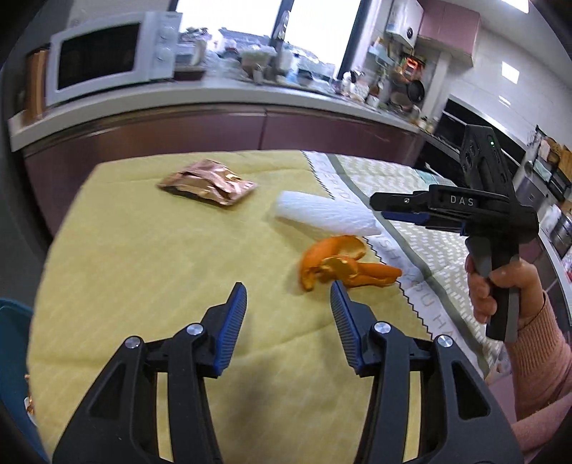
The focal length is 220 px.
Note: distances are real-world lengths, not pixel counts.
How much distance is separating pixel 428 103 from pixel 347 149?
1.490 metres

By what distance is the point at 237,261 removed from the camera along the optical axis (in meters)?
0.187

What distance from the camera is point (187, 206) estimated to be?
22.3 centimetres

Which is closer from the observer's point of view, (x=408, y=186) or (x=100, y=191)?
(x=100, y=191)

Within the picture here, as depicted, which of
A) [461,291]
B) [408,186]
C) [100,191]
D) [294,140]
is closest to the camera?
[100,191]

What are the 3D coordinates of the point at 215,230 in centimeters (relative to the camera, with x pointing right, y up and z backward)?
(-7.1, 0.0, -20.8)

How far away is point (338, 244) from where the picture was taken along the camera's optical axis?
200 millimetres

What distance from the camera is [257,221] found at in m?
0.231

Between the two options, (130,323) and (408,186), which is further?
(408,186)

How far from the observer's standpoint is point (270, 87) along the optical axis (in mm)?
632

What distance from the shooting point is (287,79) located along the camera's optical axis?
1.048 meters

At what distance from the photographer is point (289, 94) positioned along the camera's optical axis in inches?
23.63

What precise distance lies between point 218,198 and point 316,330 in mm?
169

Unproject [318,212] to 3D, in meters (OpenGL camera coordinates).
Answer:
(0.032, 0.018, -0.226)

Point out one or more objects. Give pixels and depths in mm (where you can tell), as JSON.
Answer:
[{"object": "yellow tablecloth", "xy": [143, 271], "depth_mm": 151}, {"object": "gold foil wrapper", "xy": [207, 182], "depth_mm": 243}, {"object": "orange peel", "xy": [342, 265], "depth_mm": 180}, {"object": "maroon counter", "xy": [250, 121], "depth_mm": 594}, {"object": "white foam net sleeve", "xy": [325, 214]}, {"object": "microwave", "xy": [110, 53]}]

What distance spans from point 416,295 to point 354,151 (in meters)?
0.961

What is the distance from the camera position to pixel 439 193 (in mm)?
141

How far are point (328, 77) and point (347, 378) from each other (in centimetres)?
185.9
